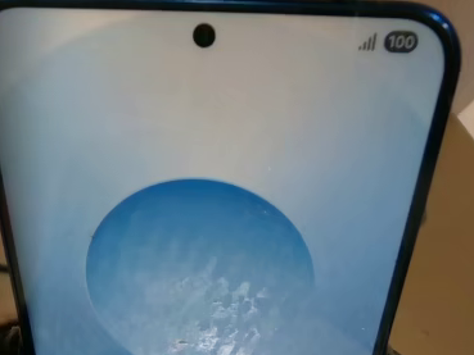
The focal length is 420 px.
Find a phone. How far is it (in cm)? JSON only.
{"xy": [212, 128], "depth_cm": 7.0}
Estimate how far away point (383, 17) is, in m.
0.062
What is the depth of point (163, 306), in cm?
8.3
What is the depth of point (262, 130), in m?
0.070
